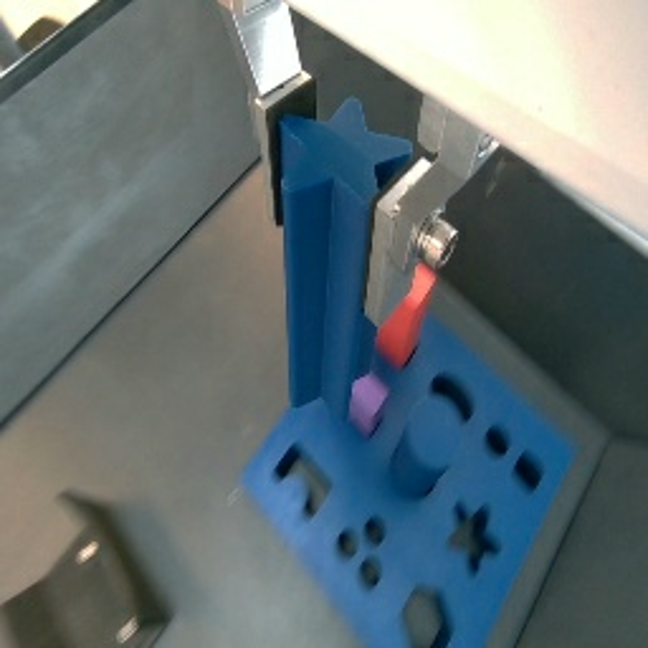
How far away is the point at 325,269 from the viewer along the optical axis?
0.457 ft

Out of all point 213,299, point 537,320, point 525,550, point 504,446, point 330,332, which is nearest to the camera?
point 330,332

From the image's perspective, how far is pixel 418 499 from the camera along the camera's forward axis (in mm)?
365

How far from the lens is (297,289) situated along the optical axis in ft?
0.459

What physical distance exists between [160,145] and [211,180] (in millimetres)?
72

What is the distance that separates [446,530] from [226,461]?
0.767 feet

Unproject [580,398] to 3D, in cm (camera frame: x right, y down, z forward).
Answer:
(28.6, 6.1, 42.4)

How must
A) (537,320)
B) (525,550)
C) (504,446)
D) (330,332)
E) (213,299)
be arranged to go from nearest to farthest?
(330,332) → (525,550) → (504,446) → (537,320) → (213,299)

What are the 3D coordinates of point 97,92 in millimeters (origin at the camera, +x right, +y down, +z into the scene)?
(-269, -213, 479)

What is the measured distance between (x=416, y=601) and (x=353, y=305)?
328 mm

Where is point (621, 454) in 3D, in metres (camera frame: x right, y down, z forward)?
(0.309, 0.100, 0.397)

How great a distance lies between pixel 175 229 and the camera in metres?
0.535

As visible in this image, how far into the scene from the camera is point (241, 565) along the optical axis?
15.78 inches

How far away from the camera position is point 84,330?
493 mm

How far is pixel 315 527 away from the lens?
36.2cm

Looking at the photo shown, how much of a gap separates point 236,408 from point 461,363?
251 mm

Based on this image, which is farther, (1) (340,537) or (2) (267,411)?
(2) (267,411)

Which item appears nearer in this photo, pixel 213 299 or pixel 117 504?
pixel 117 504

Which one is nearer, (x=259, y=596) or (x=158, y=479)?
(x=259, y=596)

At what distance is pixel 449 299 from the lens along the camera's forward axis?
0.489m

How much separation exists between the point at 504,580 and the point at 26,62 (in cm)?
64.7

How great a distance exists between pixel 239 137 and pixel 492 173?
34.5 cm

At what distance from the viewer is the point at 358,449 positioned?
0.383m
